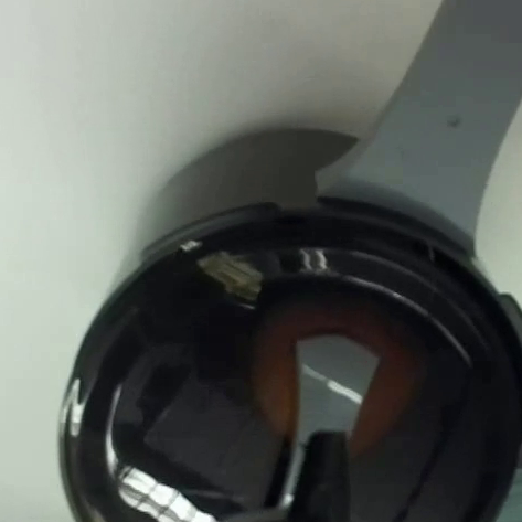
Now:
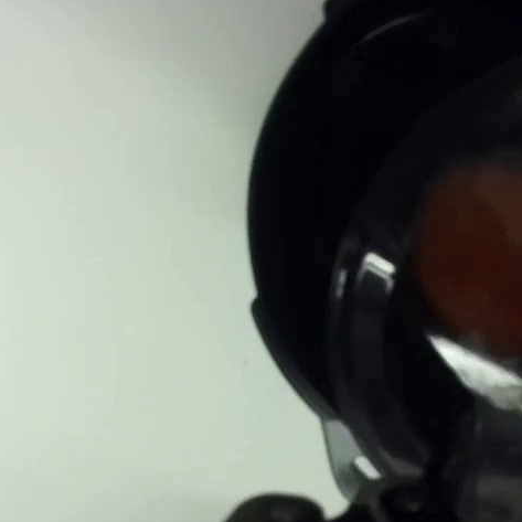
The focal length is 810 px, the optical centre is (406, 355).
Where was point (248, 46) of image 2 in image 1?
[115, 166]
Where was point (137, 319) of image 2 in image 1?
[1, 377]
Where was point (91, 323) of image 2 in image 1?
out of view
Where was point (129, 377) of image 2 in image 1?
out of view
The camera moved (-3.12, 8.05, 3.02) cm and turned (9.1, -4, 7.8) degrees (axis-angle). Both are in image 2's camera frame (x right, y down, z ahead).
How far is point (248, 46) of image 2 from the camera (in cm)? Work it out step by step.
Same point in image 1: (115, 166)
Lens distortion: small
With the camera's turn undone = (115, 166) rotated by (-9.1, 4, -7.8) degrees = (169, 336)
Disparity in y = 336 − 46 = 290 px
Pixels from centre = 336 − 355 = -19 px
Depth = (focal length × move down − pixels from centre × move ahead) / disparity = (810 × 8.05 − (-19) × 3.02) / 290 = (6520.5 − (-57.38)) / 290 = 6577.88 / 290 = 22.7 cm
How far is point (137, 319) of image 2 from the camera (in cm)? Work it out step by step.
Same point in image 1: (1, 377)
Lens distortion: small
With the camera's turn undone = (1, 377) rotated by (-9.1, 4, -7.8) degrees = (77, 555)
Disparity in y = 555 − 319 = 236 px
Pixels from centre = 555 − 355 = 200 px
Depth = (focal length × move down − pixels from centre × move ahead) / disparity = (810 × 8.05 − 200 × 3.02) / 236 = (6520.5 − 604) / 236 = 5916.5 / 236 = 25.1 cm
